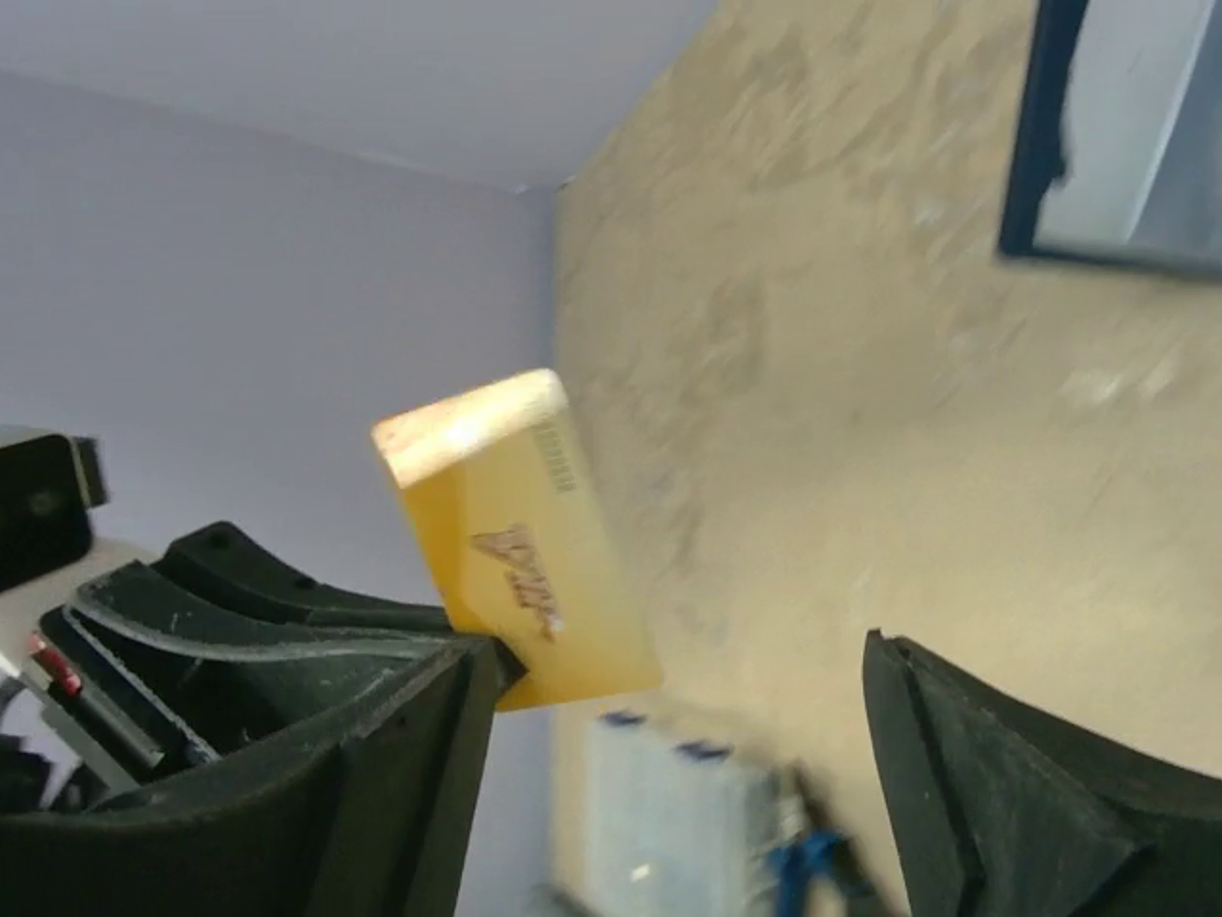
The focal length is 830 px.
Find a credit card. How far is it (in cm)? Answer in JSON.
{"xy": [482, 449], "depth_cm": 20.2}
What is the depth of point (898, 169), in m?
0.42
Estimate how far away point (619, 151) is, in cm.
75.6
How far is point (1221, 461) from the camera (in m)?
0.28
